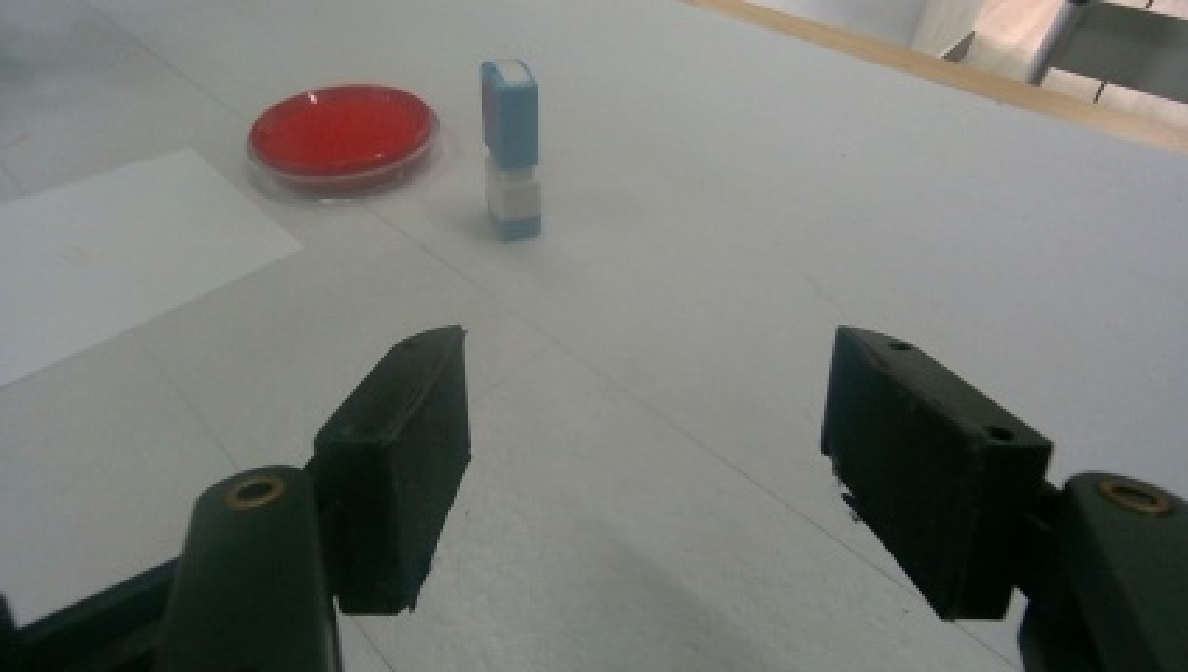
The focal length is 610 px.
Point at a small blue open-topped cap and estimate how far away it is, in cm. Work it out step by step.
Location: (508, 82)
Edges: (509, 60), (509, 169)
Apparent size = 169 - 60 = 109 px
Actual size ~ 3.5 cm
Depth = focal length * actual size / apparent size = 610 * 3.5 / 109 = 19.6 cm
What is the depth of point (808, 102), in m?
0.32
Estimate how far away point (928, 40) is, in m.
1.57
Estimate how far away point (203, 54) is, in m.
0.35
